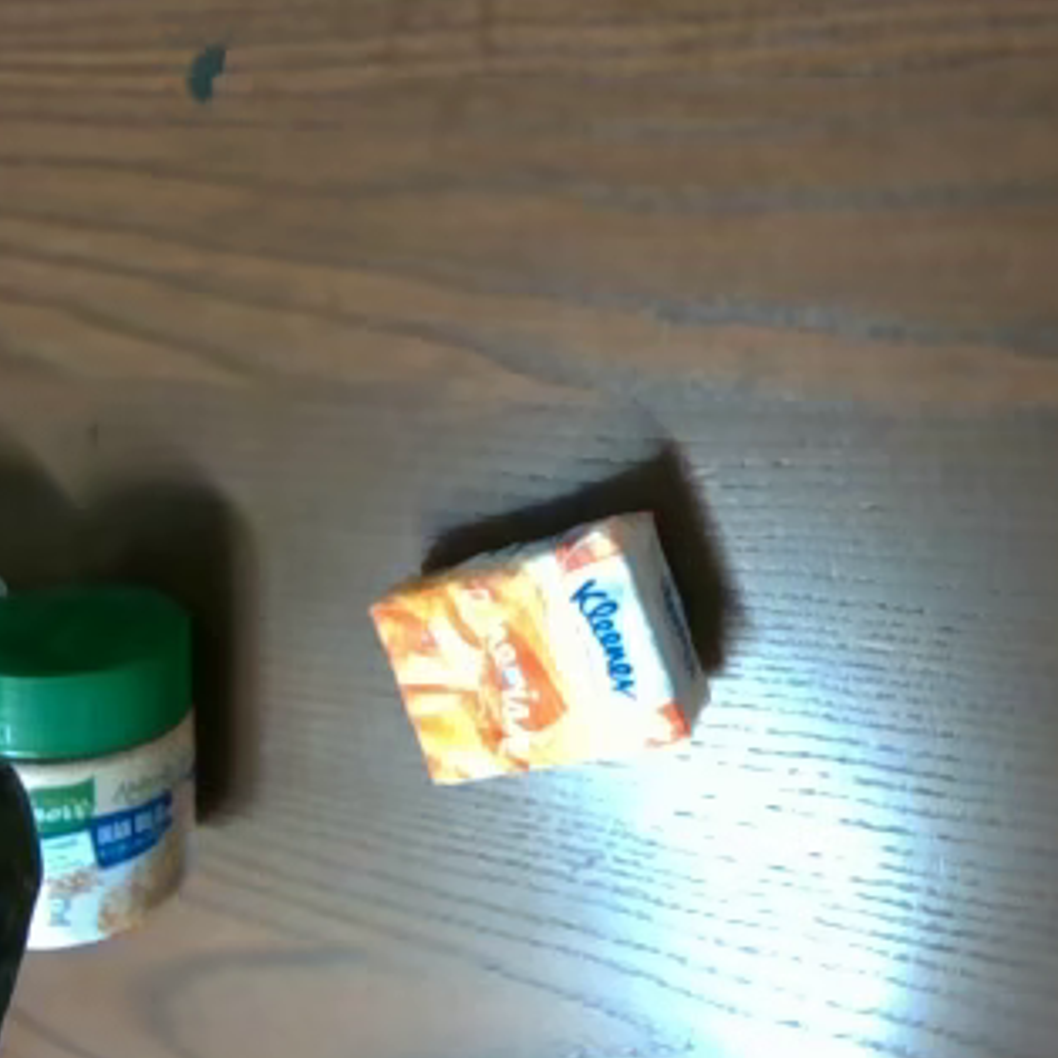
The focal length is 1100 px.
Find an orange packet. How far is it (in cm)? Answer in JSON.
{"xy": [534, 638], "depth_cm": 25.7}
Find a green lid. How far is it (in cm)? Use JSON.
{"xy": [62, 658], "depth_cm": 28.5}
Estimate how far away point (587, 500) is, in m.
0.278
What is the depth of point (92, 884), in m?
0.292
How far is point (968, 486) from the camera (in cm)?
24.5
